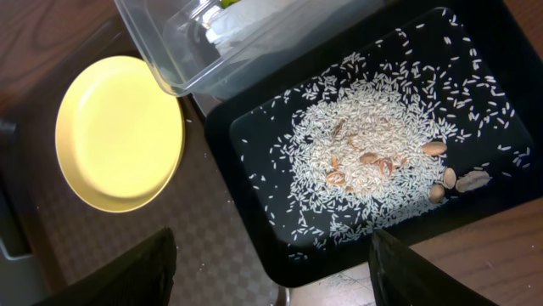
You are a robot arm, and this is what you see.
- How does the arm need to move the fingertips, in the gripper frame, to reach the black tray located at (510, 58) (cm)? Digits only. Positive means right and down and forward.
= +19.8, -4.8, +16.6
